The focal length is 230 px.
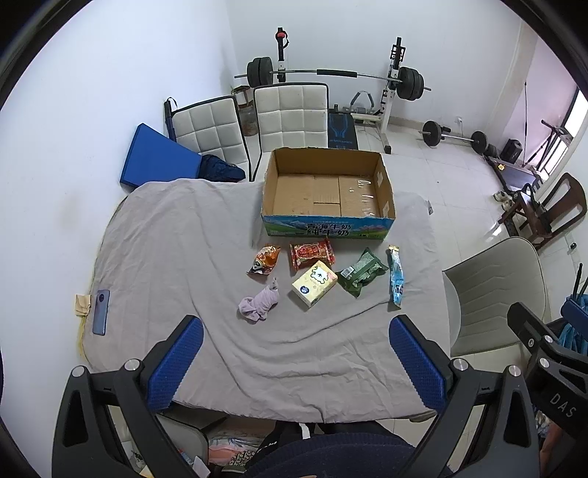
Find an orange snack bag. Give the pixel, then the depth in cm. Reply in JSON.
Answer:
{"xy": [265, 259], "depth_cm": 55.0}

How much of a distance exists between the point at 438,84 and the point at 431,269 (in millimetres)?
2203

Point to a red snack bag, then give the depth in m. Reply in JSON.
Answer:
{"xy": [312, 252], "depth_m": 0.565}

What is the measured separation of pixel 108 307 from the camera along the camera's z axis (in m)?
0.507

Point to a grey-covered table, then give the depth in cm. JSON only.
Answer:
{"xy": [176, 250], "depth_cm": 59.7}

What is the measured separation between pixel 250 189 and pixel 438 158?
6.724 feet

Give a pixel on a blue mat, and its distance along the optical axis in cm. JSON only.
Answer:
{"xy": [158, 161], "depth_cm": 82.5}

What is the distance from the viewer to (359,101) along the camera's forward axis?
1799 mm

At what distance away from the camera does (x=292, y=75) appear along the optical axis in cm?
161.4

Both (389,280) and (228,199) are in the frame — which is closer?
(389,280)

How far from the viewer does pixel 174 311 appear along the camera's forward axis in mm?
513

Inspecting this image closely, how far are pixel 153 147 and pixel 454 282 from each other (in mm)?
1443

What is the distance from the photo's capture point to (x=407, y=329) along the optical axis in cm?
9.7

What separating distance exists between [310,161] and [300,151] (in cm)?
5.0

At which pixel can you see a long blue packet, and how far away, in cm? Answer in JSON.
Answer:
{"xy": [395, 279], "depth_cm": 52.6}

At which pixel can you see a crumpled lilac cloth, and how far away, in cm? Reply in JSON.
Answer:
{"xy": [259, 304], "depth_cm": 49.8}

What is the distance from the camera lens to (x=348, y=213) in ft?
2.077

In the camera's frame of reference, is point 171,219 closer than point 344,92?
Yes

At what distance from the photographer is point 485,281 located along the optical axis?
61.7 centimetres

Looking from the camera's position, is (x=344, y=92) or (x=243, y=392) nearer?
(x=243, y=392)

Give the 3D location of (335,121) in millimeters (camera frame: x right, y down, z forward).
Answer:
(347, -1109, 1721)

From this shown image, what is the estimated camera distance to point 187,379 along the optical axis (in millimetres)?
432

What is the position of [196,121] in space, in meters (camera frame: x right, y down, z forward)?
(-0.513, -0.663, 0.957)
